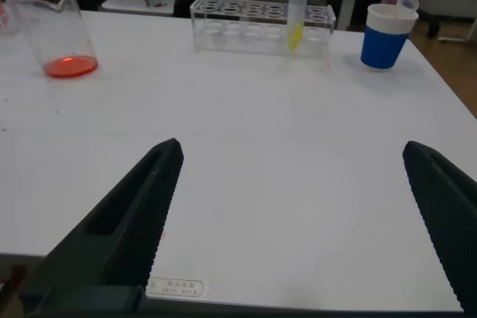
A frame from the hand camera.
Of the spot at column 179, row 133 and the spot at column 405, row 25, the spot at column 405, row 25 is higher.
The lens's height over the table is 21.7cm.
